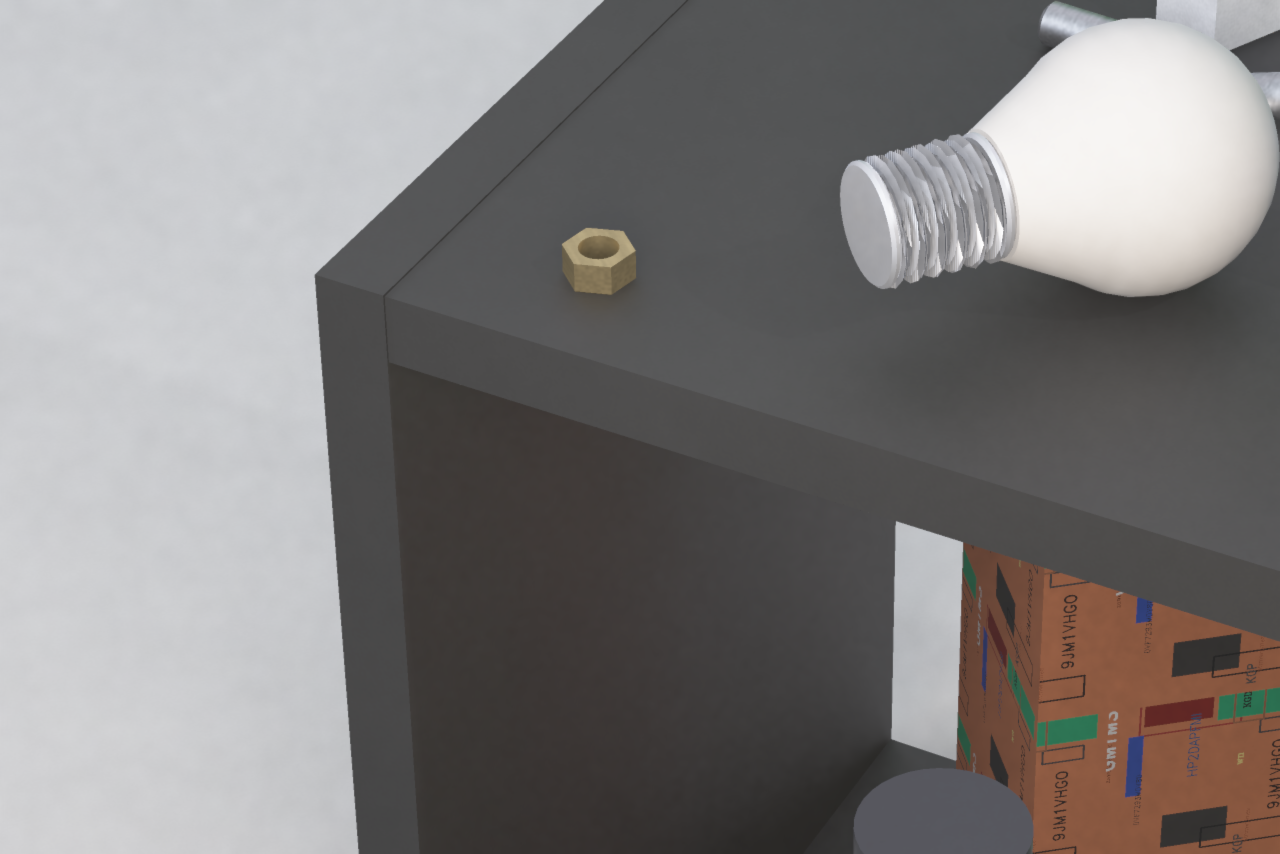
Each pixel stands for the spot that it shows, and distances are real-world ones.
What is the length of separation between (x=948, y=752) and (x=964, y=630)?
0.162m

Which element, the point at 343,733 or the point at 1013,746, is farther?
the point at 343,733

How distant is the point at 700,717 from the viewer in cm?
107.9

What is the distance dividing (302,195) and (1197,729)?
1.713 ft

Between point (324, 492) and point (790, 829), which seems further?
point (324, 492)

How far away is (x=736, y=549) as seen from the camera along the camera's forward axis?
42.10 inches

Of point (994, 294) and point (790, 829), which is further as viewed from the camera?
point (790, 829)

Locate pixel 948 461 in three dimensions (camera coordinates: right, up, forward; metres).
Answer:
(0.057, -0.006, 0.822)

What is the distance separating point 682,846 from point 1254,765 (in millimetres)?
149

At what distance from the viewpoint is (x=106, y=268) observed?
1427 mm

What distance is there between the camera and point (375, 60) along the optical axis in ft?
5.006

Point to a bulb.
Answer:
(1083, 171)

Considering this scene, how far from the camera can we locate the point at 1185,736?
3.343ft

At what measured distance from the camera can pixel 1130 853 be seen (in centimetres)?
103.8

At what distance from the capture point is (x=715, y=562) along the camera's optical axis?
1060mm

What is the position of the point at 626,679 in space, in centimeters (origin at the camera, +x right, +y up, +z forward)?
(-0.3, -5.9, 103.1)

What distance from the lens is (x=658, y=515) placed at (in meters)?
1.021
